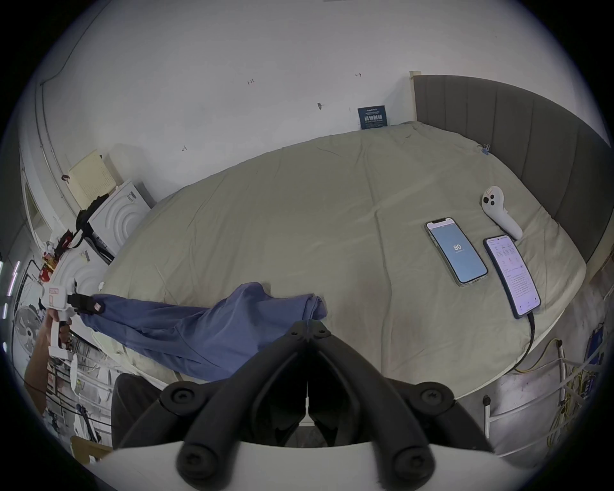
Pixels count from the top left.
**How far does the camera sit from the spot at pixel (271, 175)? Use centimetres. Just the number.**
66.5

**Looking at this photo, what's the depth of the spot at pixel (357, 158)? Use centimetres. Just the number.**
57.0

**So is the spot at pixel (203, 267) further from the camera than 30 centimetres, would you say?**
yes

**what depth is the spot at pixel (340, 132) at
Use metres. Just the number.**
0.996

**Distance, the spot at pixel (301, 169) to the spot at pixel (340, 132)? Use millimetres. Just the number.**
625

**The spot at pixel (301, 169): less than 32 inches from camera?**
yes

